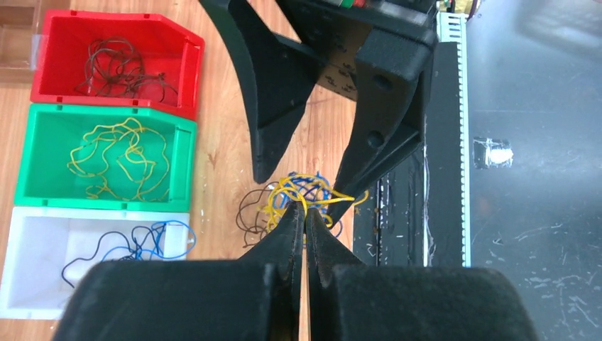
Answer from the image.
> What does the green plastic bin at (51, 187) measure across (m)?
0.119 metres
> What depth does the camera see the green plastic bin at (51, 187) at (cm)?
37.6 centimetres
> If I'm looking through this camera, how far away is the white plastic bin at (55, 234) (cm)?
38.8 centimetres
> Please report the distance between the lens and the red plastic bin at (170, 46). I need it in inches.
16.6 inches
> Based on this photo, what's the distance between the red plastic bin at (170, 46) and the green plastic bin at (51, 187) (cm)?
23.6 centimetres
